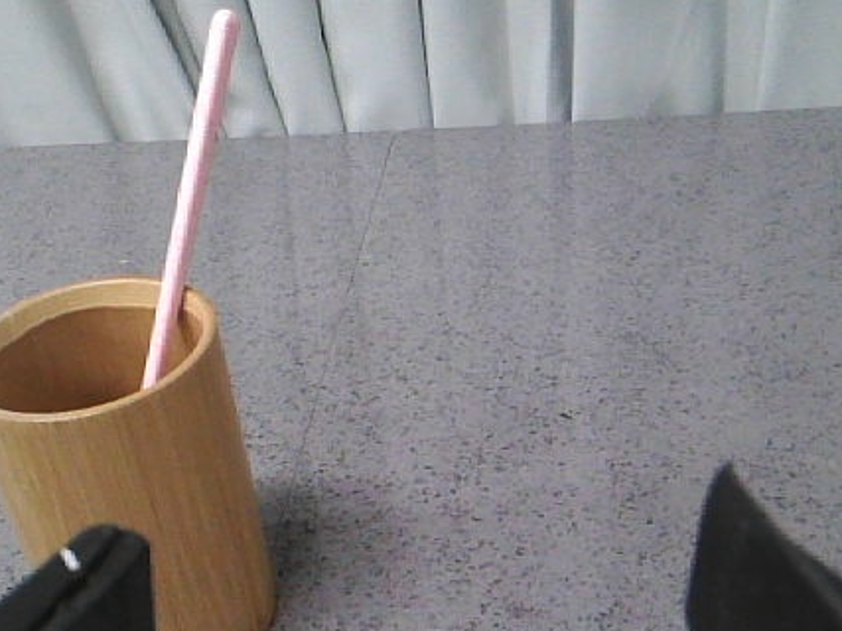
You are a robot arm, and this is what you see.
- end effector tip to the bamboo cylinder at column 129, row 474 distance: 0.194 m.
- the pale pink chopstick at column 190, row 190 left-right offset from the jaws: 0.073 m left.
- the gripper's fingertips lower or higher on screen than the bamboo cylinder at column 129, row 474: Lower.
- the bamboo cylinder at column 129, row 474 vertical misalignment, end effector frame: 0.074 m down.
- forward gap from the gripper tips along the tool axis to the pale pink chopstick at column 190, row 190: 0.221 m.
